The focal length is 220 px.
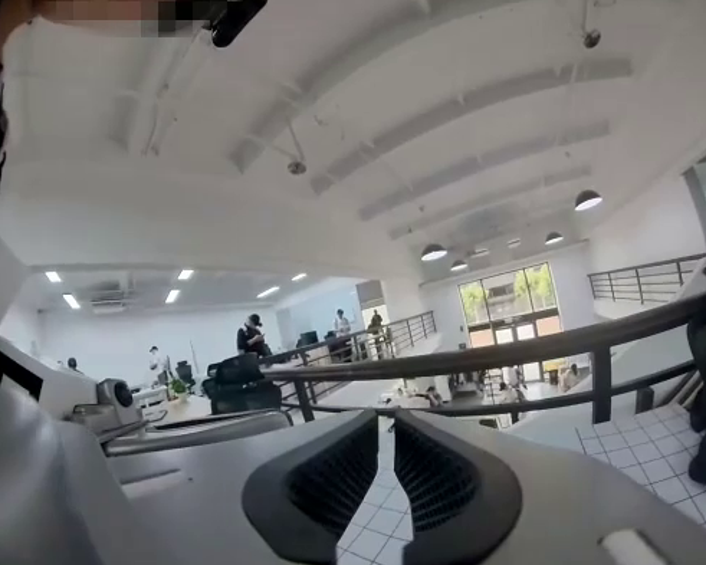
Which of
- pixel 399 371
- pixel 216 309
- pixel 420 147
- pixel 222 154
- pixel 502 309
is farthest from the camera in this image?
pixel 216 309

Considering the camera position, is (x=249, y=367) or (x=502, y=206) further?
(x=502, y=206)

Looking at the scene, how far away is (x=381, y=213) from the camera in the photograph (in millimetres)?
4665

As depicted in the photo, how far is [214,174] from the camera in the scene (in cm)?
259.1

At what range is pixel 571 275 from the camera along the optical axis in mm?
3925

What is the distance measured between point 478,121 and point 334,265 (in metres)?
3.357

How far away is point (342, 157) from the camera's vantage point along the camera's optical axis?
3251mm

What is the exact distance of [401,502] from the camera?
0.358m

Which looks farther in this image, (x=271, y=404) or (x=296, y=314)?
(x=296, y=314)

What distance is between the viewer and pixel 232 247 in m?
2.624

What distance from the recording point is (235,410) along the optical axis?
1.104m

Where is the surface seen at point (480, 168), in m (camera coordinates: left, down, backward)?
(-2.268, -2.150, -3.355)

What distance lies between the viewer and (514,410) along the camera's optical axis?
1.779ft

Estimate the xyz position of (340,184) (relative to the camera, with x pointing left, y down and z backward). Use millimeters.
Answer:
(263, -1781, -3848)

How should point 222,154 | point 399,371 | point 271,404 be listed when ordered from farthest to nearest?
point 222,154
point 271,404
point 399,371

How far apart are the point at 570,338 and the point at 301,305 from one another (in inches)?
241.98

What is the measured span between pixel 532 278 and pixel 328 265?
5.201 metres

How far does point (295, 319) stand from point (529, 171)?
6.844m

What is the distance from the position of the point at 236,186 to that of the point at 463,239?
5.610 meters

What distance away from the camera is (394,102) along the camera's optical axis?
92.56 inches

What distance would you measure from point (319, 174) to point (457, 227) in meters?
4.034

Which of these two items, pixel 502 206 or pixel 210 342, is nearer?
pixel 502 206

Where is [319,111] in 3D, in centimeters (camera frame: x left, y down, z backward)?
(45.4, -207.1, -231.8)
